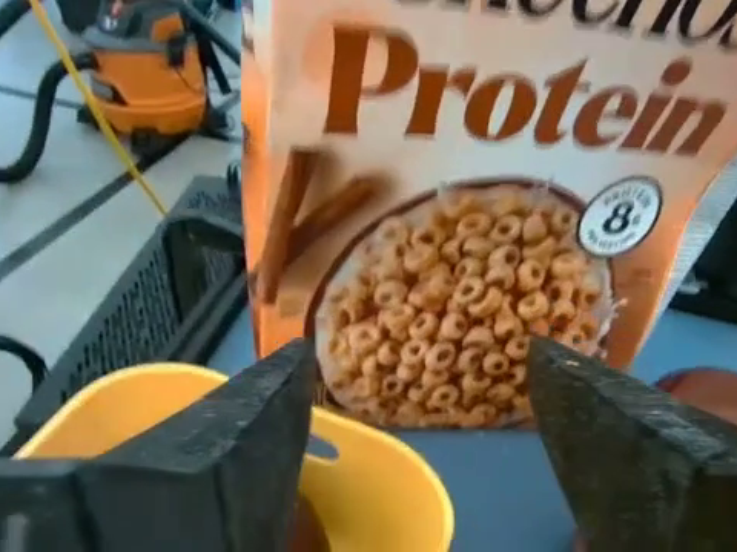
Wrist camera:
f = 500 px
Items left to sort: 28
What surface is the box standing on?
It stands on a flat blue surface.

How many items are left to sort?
28 items

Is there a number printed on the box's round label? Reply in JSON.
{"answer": "yes"}

what depth is the spot at pixel column 269, row 250 at
Don't use digits.
Nineteen centimetres.

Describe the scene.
A cereal box with a picture of ring-shaped cereal and the word "Protein" stands upright in front of the dark gripper fingers. A yellow container is at the lower left, with a dark perforated basket behind it. An orange and black machine with a hose sits on the pale floor in the background.

Does the camera see the tray at column 122, row 407 from a shorter distance than the spot at pixel column 648, row 506?
No.

From where the camera stands, is the spot at pixel column 673, row 411 or the spot at pixel column 252, row 256 closer?
The spot at pixel column 673, row 411.

Are the camera and the spot at pixel column 275, row 324 less than 30 centimetres apart?
Yes.

